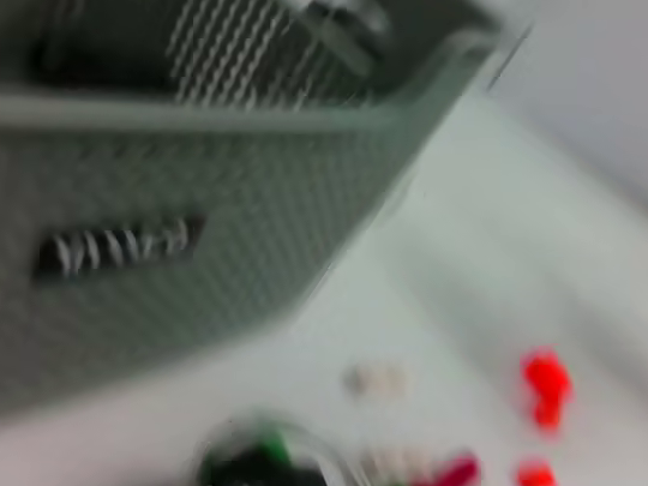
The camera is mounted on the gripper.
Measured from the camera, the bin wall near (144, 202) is 23 cm away.
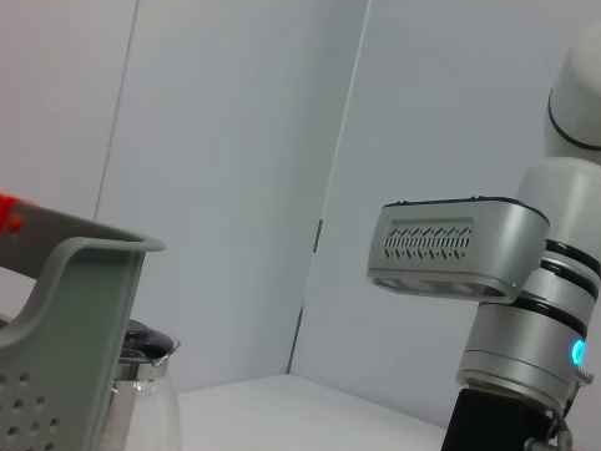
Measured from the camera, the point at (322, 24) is 92 cm away.
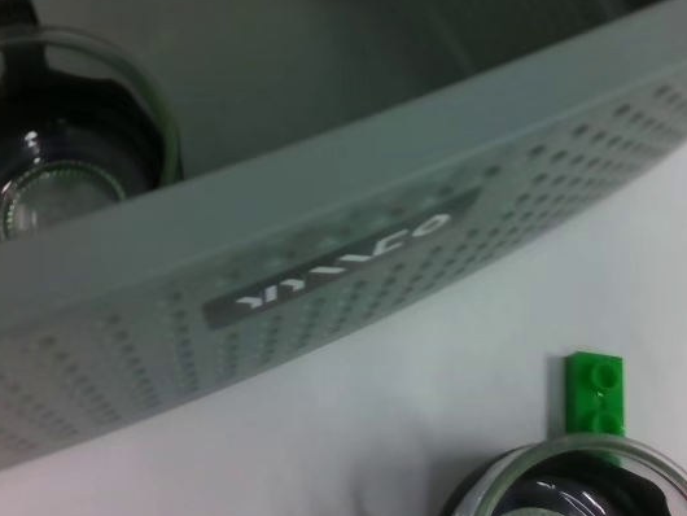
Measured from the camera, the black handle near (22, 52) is 23 cm away.
